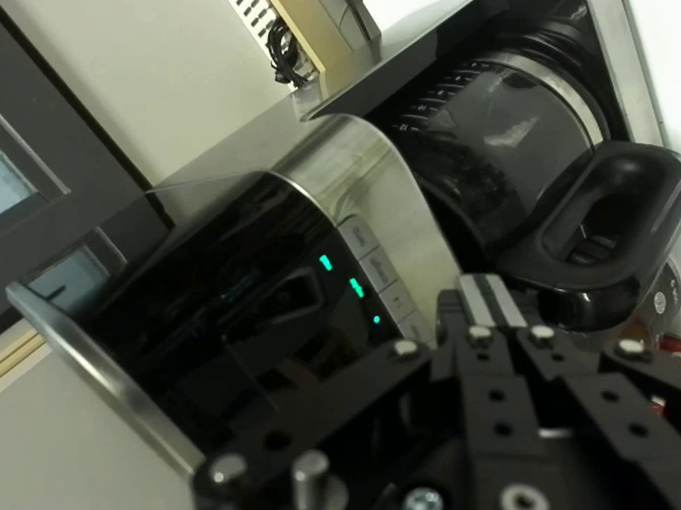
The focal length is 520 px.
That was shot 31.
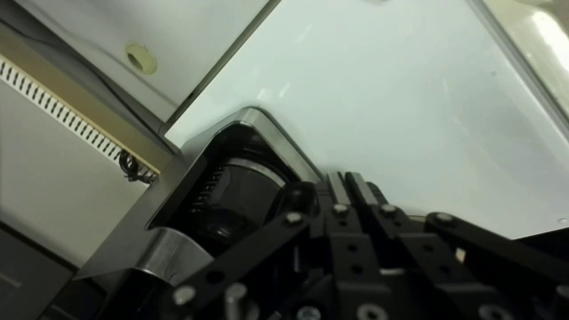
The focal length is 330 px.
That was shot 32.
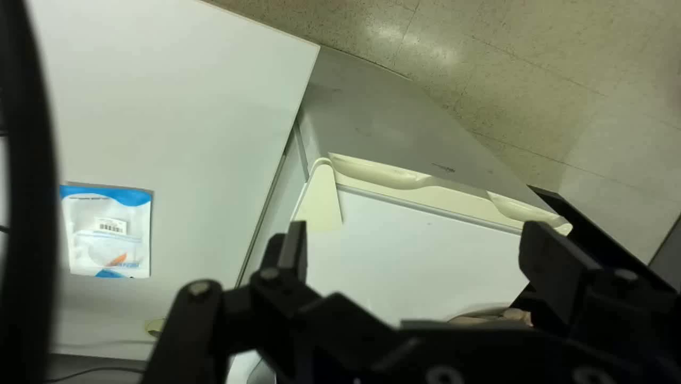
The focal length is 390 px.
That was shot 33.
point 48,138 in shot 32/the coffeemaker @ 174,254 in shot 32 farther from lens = Point 48,138 in shot 32.
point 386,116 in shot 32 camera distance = 37 cm.
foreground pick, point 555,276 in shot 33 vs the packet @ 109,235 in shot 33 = Point 555,276 in shot 33.
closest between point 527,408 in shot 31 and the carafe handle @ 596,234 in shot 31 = Point 527,408 in shot 31.
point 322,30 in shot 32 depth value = 32 cm.
